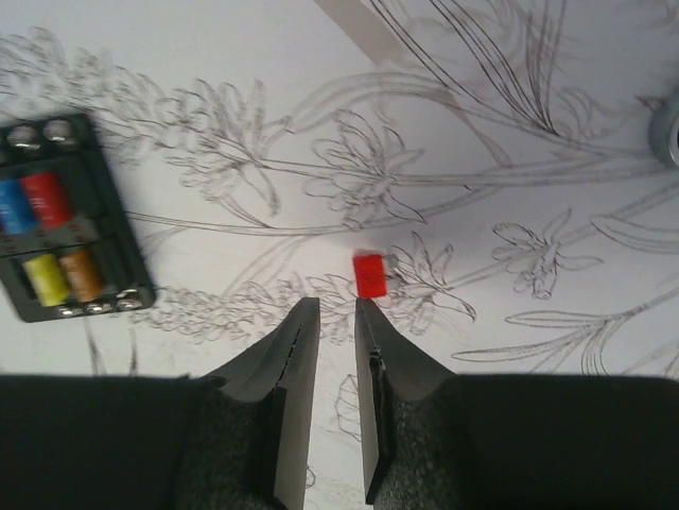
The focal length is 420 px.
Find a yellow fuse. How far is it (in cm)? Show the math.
Position in the image: (44, 270)
Endpoints: (37, 257), (58, 304)
Apparent size = sqrt((58 - 37)**2 + (304 - 257)**2) = 51 px
Real size ~ 1.9 cm
Distance = focal length * real size / apparent size = 420 * 1.9 / 51 = 15.6 cm
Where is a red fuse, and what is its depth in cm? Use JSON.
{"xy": [48, 199], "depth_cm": 14.6}
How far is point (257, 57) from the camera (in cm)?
14.9
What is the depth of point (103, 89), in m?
0.157
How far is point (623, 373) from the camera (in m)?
0.189
